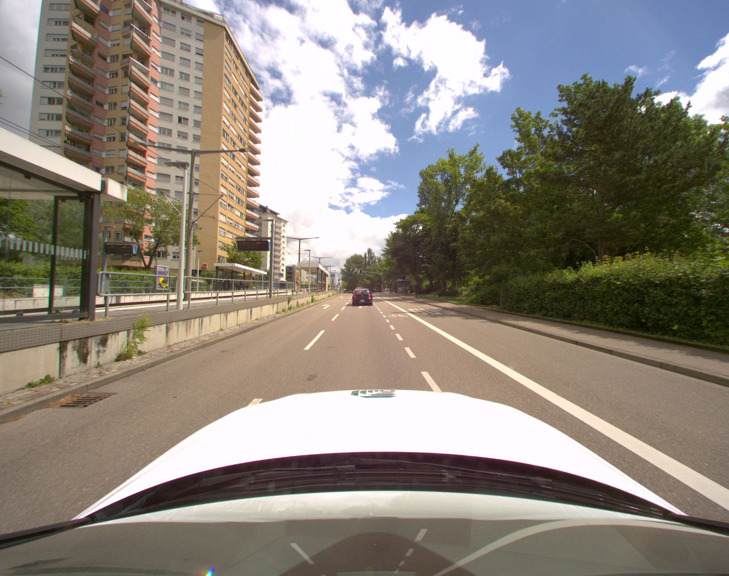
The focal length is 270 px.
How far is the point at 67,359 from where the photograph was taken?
14.5 ft

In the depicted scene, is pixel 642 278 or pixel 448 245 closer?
pixel 642 278

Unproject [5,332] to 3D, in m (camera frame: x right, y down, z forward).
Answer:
(-4.85, 0.60, 3.63)

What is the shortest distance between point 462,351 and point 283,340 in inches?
194

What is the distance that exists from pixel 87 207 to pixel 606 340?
11517 mm

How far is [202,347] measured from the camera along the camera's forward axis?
7110 millimetres

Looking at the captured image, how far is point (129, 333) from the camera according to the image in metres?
5.66

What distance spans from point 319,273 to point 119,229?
39.0 m

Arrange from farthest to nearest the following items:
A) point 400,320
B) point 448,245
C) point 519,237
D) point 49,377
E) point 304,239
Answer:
point 304,239
point 448,245
point 519,237
point 400,320
point 49,377

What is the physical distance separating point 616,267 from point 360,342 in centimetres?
842

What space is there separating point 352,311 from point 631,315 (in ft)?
42.8

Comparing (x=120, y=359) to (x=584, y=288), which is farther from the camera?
(x=584, y=288)

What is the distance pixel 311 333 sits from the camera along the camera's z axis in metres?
9.09

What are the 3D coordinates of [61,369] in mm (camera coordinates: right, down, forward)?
(-4913, 1313, 4354)

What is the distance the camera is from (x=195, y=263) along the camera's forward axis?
50.0 meters

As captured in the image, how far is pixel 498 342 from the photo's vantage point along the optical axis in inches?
286

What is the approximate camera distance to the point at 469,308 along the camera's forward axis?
55.5 feet

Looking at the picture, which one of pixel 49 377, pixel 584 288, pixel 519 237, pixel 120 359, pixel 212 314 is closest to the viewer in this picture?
pixel 49 377

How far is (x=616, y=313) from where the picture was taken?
827cm

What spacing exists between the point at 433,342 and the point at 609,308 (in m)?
5.97

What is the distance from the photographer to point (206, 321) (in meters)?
8.27

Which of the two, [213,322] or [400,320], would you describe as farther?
[400,320]

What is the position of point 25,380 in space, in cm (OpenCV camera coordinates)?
(-487, 131, 385)
